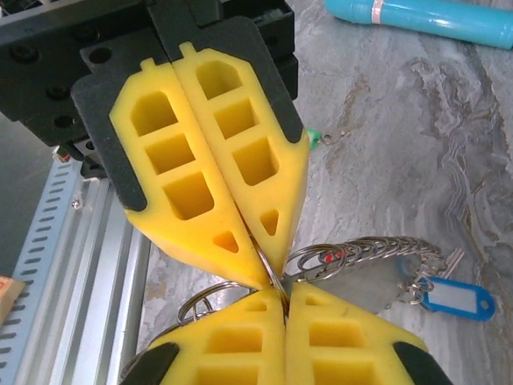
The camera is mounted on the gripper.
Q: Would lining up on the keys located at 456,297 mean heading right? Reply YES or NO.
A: YES.
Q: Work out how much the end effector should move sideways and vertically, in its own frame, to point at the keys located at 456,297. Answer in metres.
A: 0.111m right; 0.092m down.
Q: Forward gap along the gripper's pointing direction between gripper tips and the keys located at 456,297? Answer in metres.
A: 0.093m.
